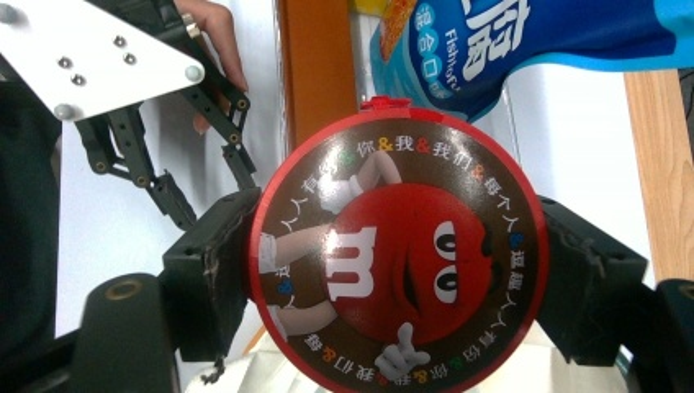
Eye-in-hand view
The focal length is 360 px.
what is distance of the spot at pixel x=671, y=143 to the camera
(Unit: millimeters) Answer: Its depth is about 374 mm.
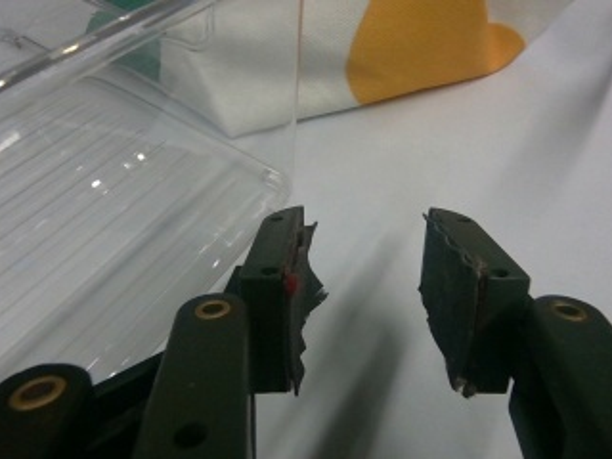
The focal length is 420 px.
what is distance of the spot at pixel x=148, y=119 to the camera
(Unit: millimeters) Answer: Its depth is about 158 mm.
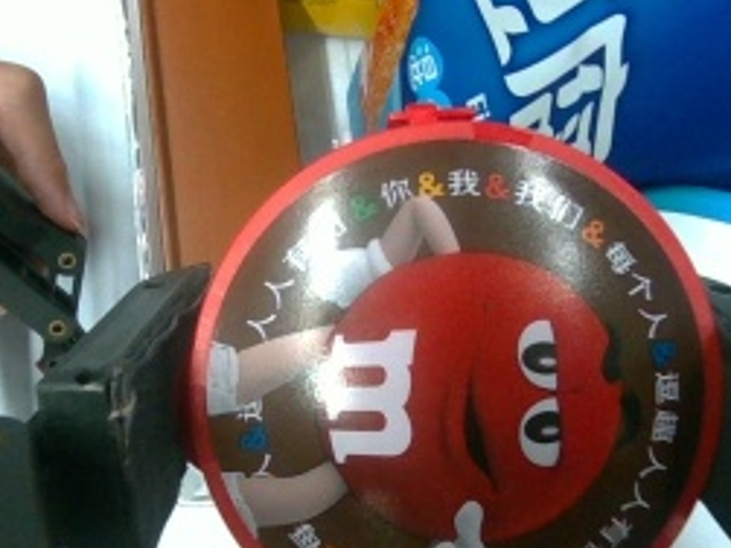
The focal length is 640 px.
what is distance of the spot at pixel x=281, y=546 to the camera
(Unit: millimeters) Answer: Its depth is about 80 mm.
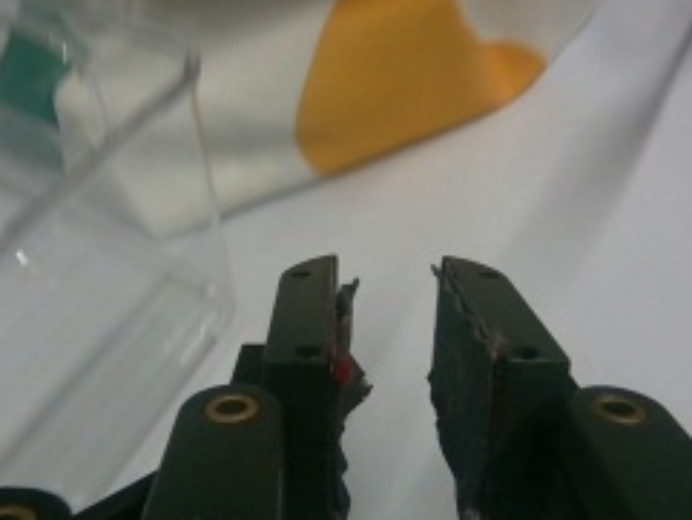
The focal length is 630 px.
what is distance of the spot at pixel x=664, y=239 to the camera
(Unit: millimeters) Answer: Its depth is about 190 mm.
